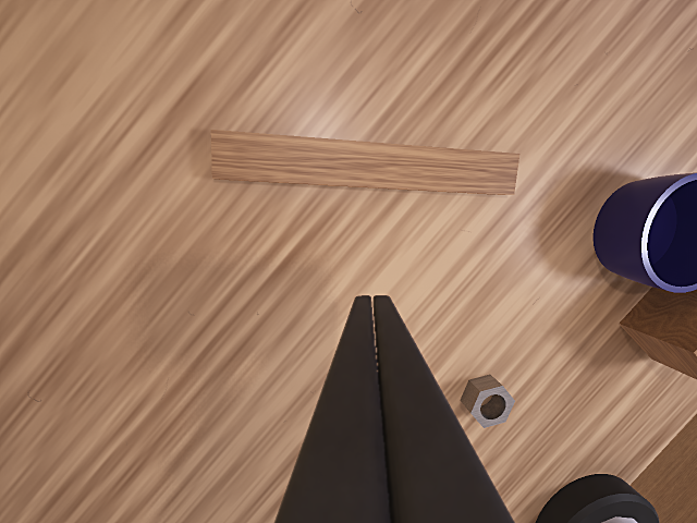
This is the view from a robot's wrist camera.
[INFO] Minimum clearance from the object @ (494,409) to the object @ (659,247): 9.8 cm
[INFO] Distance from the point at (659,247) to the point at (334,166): 21.5 cm
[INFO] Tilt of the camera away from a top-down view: 14 degrees
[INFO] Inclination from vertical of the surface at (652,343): 0 degrees
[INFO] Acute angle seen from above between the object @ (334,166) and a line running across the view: 3 degrees
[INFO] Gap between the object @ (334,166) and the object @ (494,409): 11.3 cm
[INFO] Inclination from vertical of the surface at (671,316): 0 degrees
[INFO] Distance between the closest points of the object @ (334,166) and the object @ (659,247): 6.2 cm
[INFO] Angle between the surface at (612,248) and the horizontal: 85 degrees
